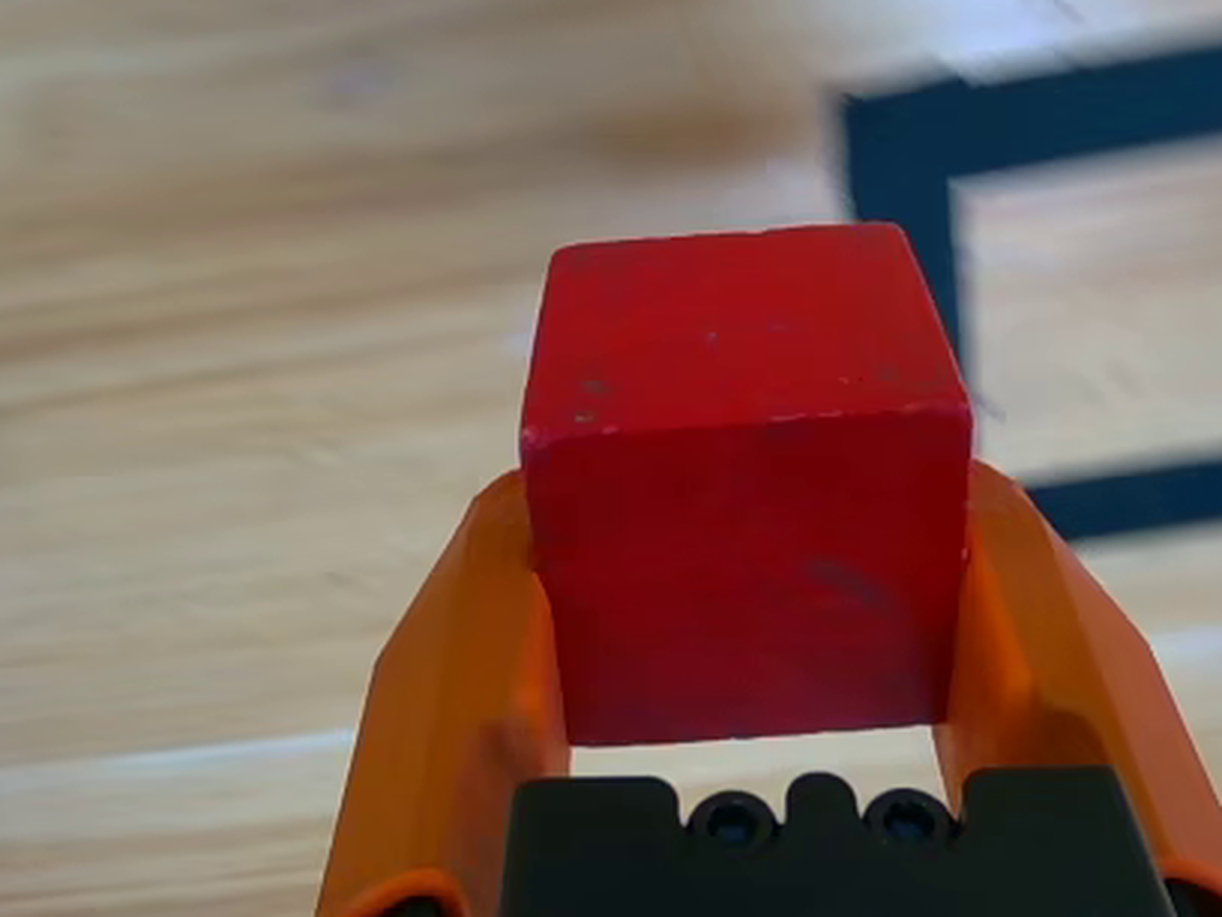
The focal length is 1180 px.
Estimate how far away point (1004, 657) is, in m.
0.105
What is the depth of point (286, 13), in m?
0.189
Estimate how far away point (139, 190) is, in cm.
20.5
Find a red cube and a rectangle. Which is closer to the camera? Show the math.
Red cube: pixel (744, 474), depth ≈ 11.1 cm
Rectangle: pixel (1154, 271), depth ≈ 20.9 cm
Compare the depths: 11.1 < 20.9
Closer to the camera: red cube
